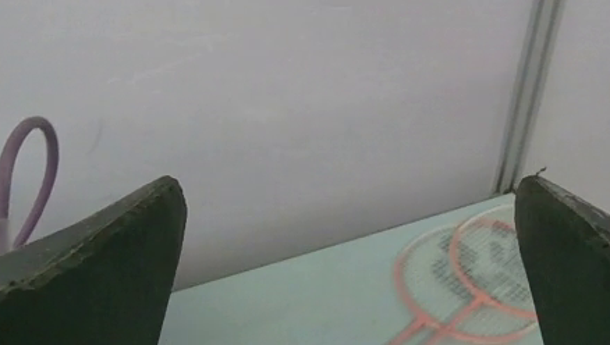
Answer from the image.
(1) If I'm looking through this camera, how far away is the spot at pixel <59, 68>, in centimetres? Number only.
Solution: 62.2
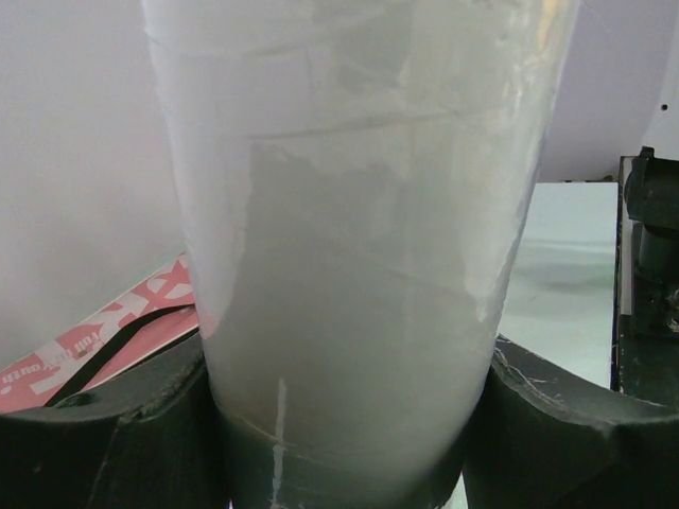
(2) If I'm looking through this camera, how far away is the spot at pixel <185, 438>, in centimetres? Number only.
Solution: 8.3
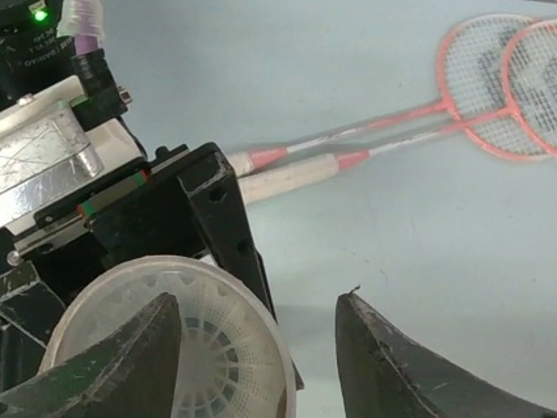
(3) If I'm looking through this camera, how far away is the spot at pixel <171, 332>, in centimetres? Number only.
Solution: 13.0
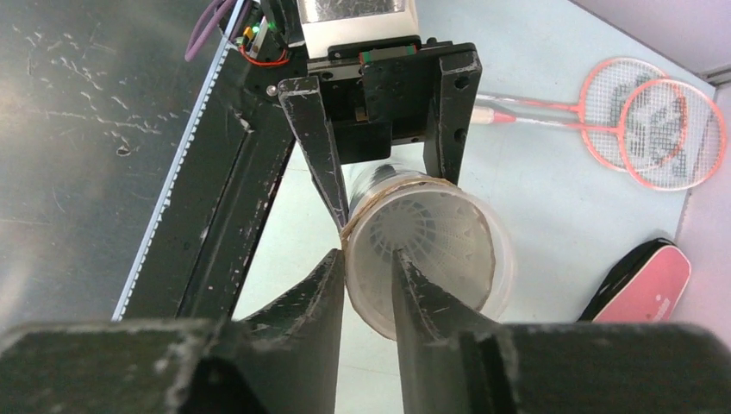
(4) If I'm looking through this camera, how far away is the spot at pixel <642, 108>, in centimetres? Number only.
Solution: 65.7
